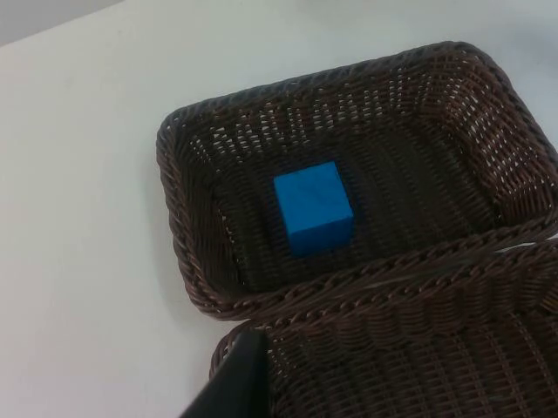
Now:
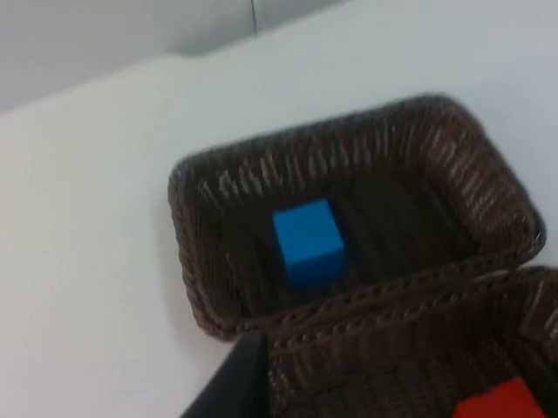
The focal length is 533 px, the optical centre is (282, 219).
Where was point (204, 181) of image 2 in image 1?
[197, 138]
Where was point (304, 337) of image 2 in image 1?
[308, 314]
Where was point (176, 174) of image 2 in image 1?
[166, 131]
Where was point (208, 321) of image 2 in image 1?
[203, 297]
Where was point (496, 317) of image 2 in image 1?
[518, 291]
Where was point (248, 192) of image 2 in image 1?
[245, 148]
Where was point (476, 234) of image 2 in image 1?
[496, 198]
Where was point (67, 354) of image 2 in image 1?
[50, 326]
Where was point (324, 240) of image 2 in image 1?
[331, 207]
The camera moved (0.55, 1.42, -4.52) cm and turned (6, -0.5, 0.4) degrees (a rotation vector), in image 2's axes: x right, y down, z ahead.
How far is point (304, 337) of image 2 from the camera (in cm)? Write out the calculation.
Match in image 1: (308, 314)
Lens distortion: small
Without the rotation = (308, 314) rotated by (-6, 0.5, -0.4) degrees = (314, 373)
Disparity in y = 373 - 337 = 36 px
Pixels from centre = 373 - 219 = 154 px
Depth = (focal length * move down - pixels from centre * move ahead) / disparity = (533 * 1.42 - 154 * (-4.52)) / 36 = (756.86 - (-696.08)) / 36 = 1452.94 / 36 = 40.4 cm
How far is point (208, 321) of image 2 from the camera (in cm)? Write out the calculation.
Match in image 1: (203, 297)
Lens distortion: small
Without the rotation = (203, 297) rotated by (-6, 0.5, -0.4) degrees = (207, 356)
Disparity in y = 356 - 321 = 35 px
Pixels from centre = 356 - 219 = 137 px
Depth = (focal length * move down - pixels from centre * move ahead) / disparity = (533 * 1.42 - 137 * (-4.52)) / 35 = (756.86 - (-619.24)) / 35 = 1376.1 / 35 = 39.3 cm
